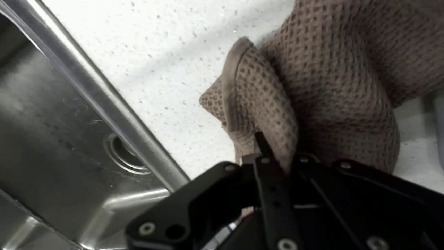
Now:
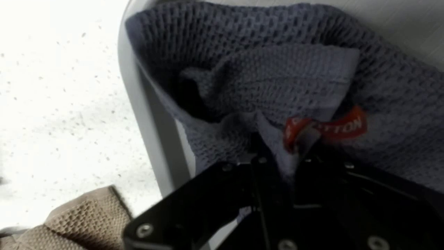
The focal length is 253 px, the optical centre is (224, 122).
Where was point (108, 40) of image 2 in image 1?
out of view
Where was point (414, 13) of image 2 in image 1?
out of view
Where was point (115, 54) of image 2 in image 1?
out of view
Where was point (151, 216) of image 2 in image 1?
on the gripper
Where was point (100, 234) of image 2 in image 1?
out of view
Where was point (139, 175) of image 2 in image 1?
out of view
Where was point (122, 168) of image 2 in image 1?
out of view
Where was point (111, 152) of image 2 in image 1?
out of view
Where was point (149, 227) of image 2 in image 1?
on the gripper
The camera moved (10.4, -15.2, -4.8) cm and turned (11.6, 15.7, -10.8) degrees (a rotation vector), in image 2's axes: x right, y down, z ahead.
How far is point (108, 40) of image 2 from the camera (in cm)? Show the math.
Match in image 1: out of view, so can't triangulate
Depth ≈ 16.5 cm
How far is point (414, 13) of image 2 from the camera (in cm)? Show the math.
Match in image 1: out of view, so can't triangulate
Depth ≈ 13.9 cm
